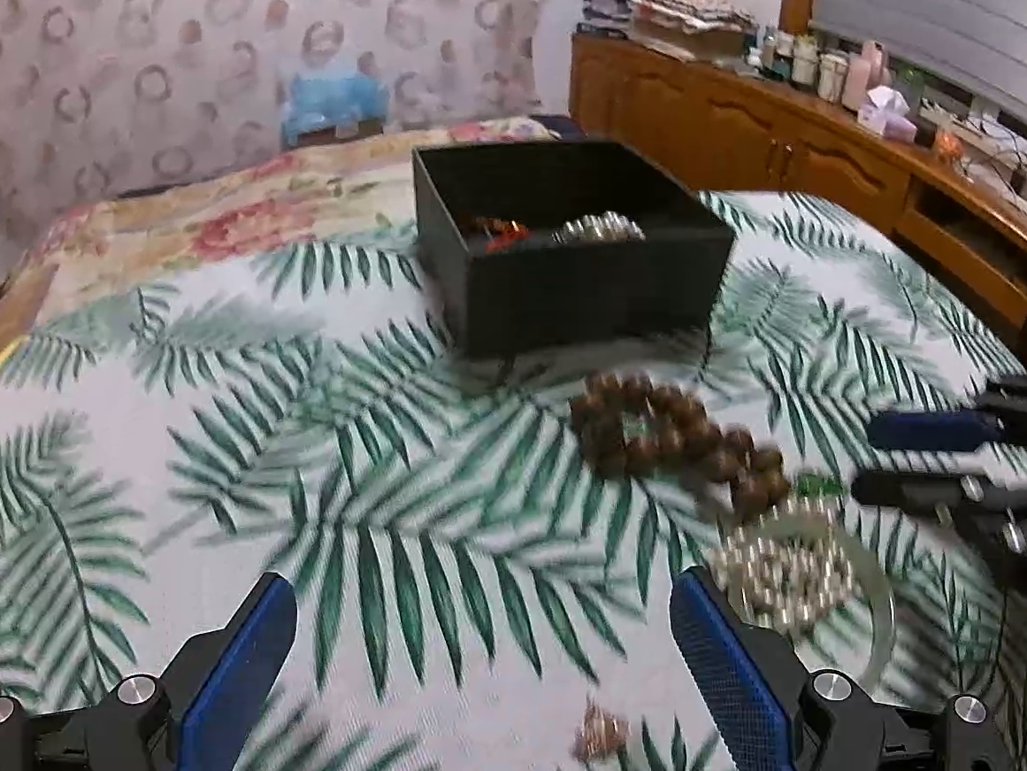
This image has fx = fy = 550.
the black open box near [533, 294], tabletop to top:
5.5 cm
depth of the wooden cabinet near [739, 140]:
127.9 cm
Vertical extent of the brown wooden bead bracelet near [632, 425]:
1.7 cm
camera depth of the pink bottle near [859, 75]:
98.8 cm
